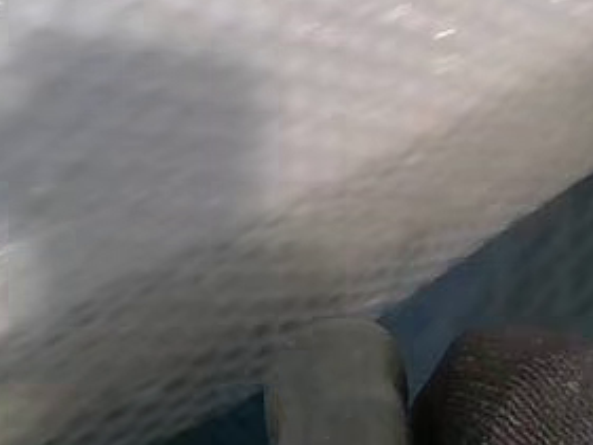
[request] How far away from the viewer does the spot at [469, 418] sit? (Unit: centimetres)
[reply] 7.7 cm.
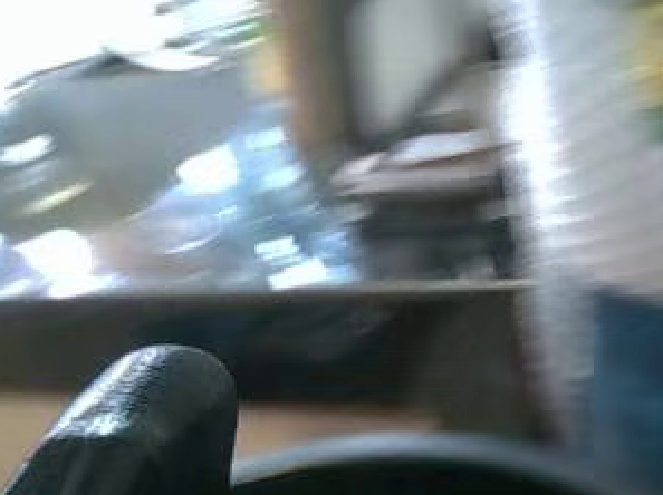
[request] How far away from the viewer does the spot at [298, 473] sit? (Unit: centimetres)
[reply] 27.0 cm.
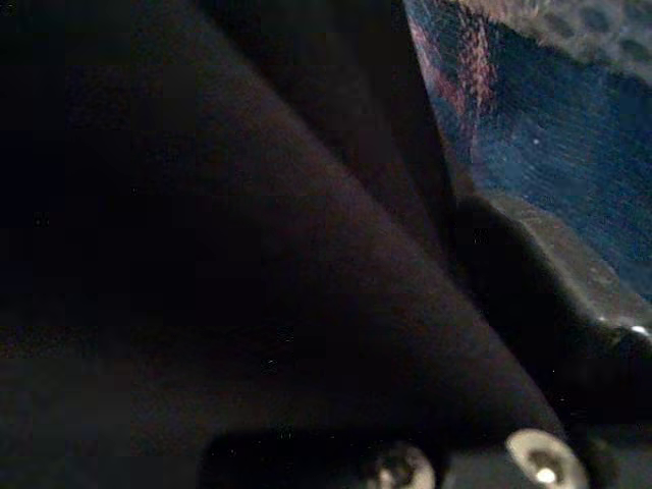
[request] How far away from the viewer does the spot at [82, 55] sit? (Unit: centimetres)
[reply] 5.0 cm.
